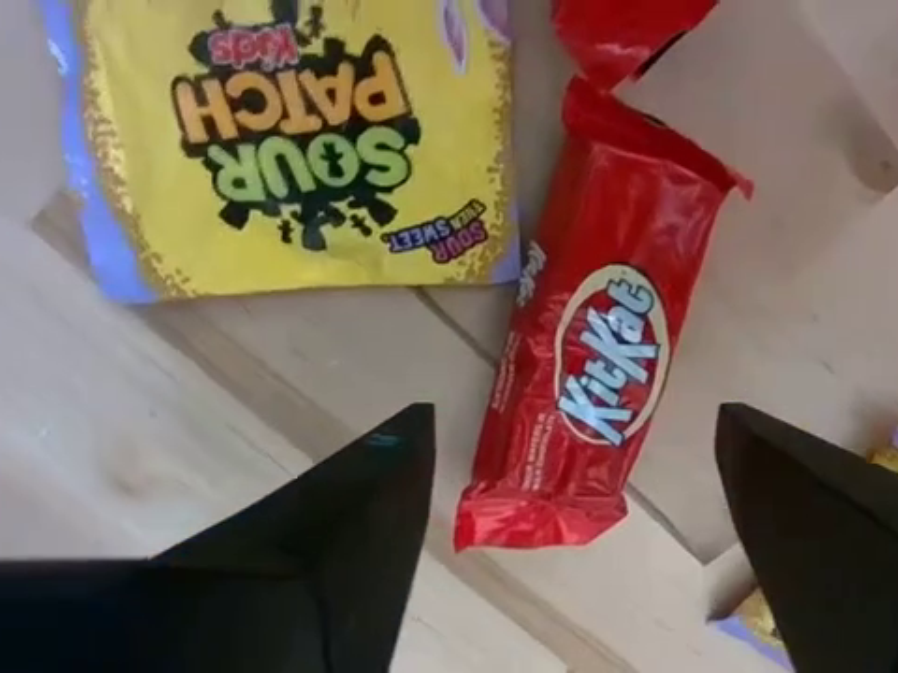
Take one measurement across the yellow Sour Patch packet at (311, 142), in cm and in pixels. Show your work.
Actual size ≈ 7.6 cm
Endpoints: (95, 152), (508, 134)
Size in the image = √((508 - 95)² + (152 - 134)²) = 413 px
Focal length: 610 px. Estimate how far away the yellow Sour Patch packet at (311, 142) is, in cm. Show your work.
Depth = focal length · actual size / size in the image = 610 · 7.6 / 413 = 11.2 cm
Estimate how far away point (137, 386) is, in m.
0.128
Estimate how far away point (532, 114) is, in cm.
11.3
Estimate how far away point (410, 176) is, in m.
0.110
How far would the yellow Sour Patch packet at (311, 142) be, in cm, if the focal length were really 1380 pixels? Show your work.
Depth = focal length · actual size / size in the image = 1380 · 7.6 / 413 = 25.4 cm
